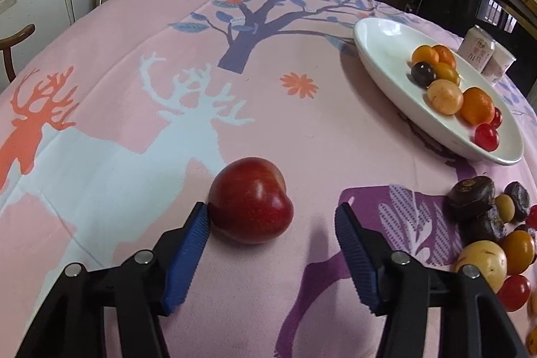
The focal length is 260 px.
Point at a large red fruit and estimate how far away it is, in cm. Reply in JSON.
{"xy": [250, 207], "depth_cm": 10.4}
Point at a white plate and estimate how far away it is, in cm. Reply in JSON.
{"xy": [385, 43], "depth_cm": 29.0}
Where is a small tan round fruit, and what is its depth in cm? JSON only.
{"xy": [473, 252], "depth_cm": 11.4}
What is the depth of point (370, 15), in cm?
39.5
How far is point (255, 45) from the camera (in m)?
0.244
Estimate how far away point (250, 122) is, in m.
0.176
